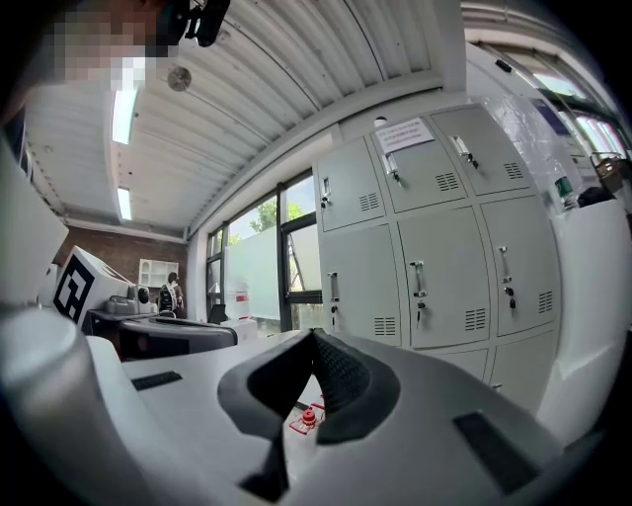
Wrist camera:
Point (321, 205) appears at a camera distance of 0.60 m.
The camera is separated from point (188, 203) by 2.39 m.
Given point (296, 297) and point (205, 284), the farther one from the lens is point (205, 284).
